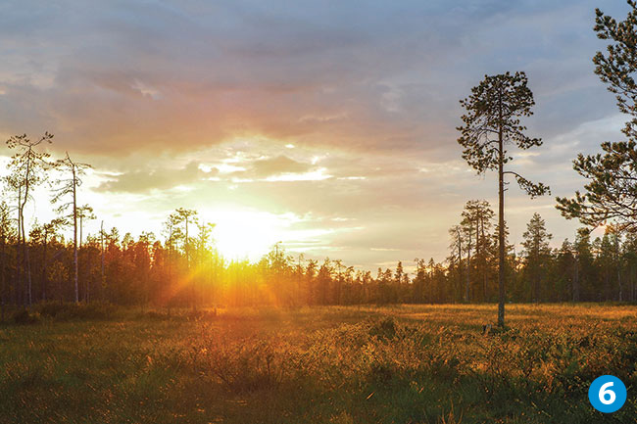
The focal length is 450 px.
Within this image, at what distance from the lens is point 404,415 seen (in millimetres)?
6918

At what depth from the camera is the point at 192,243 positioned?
2115 inches

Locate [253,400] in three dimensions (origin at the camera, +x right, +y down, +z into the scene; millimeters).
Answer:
(-1162, 3354, 8031)

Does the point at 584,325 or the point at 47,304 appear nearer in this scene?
the point at 584,325

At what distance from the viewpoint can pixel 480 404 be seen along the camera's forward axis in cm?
764

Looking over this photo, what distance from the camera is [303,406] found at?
24.4 feet

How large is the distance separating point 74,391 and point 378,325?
41.1ft

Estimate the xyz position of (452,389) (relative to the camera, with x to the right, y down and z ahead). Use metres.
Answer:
(2.52, 3.34, 8.48)

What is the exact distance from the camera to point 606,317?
91.0ft

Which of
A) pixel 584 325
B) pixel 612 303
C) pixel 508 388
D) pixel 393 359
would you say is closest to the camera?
pixel 508 388

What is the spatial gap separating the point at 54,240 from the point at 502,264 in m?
66.0

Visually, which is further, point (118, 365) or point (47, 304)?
point (47, 304)

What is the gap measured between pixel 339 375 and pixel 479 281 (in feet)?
219

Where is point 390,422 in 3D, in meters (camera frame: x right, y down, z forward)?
(1.05, 3.06, 6.55)

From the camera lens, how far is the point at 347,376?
9.18 meters

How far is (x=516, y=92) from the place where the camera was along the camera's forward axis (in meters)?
23.8

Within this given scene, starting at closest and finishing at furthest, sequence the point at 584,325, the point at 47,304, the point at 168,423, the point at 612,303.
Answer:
the point at 168,423
the point at 584,325
the point at 47,304
the point at 612,303

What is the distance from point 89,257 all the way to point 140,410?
5878 cm

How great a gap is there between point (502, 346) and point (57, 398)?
933 cm

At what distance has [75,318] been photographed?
27.6 m

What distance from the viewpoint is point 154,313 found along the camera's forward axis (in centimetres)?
3002

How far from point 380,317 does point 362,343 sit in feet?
43.3

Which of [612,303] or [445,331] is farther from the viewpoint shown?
[612,303]
